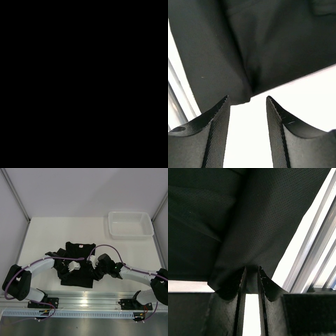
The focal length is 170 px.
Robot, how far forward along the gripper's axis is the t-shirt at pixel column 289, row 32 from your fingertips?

73 millimetres.

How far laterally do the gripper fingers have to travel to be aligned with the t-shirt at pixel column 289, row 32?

Right: 48 millimetres.

